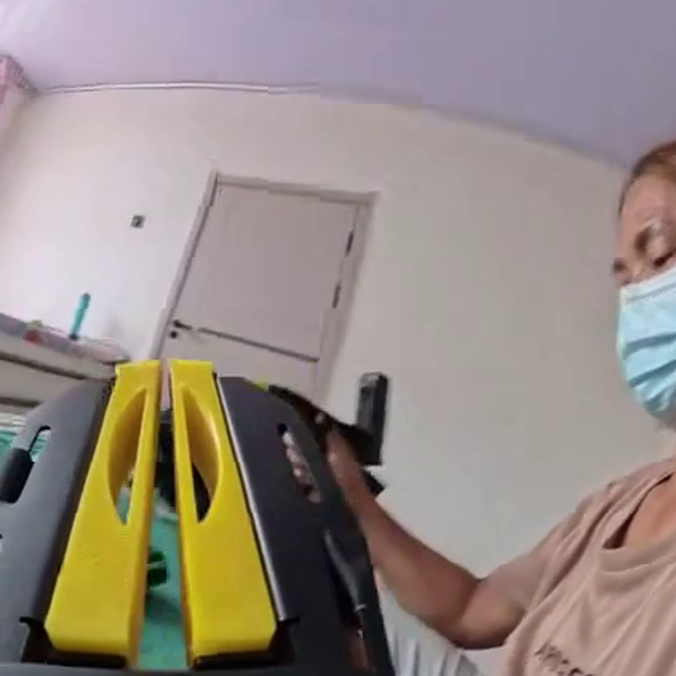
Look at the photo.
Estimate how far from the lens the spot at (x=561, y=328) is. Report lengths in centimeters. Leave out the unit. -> 299.3
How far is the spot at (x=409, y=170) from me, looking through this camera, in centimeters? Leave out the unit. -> 329.3
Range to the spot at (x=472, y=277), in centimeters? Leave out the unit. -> 308.4
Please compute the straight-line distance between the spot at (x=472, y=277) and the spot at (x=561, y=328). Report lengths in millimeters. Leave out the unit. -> 700
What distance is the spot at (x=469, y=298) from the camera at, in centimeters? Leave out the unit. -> 304.9
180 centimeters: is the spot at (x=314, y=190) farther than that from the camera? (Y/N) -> Y
